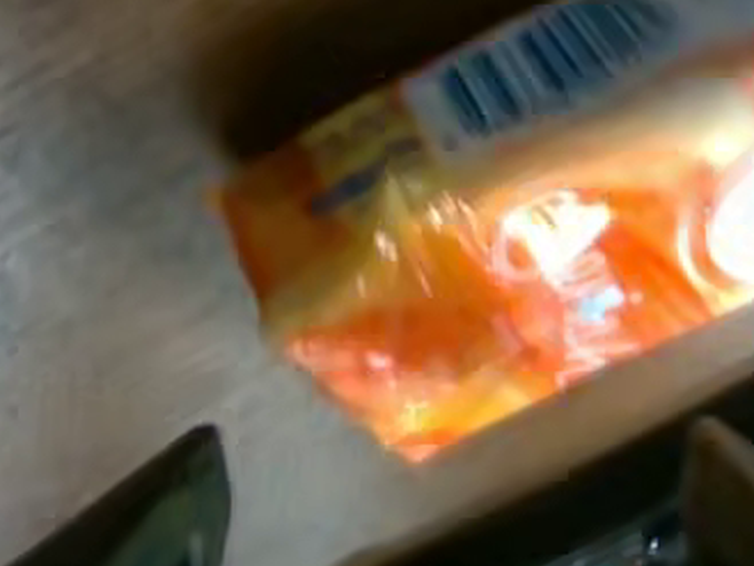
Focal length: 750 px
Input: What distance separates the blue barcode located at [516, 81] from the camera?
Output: 0.080 meters.
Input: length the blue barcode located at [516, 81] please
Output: 0.025 meters.
